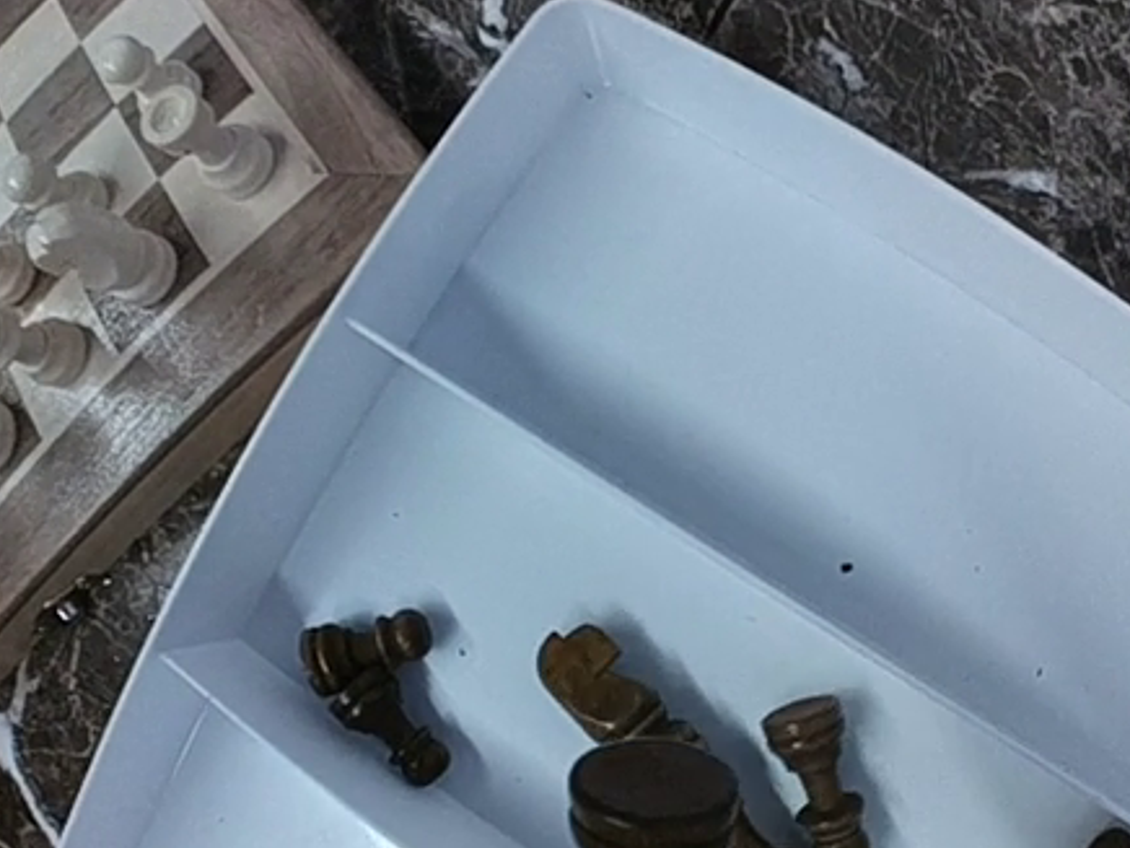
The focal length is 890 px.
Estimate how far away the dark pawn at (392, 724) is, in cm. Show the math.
True size ≈ 2.8 cm
Endpoints: (351, 683), (442, 775)
Size in pixels = √((442 - 351)² + (775 - 683)²) = 129 px
Depth = focal length × true size / size in pixels = 890 × 2.8 / 129 = 19.3 cm
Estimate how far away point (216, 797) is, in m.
0.19
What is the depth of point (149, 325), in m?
0.18
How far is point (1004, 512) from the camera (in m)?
0.18
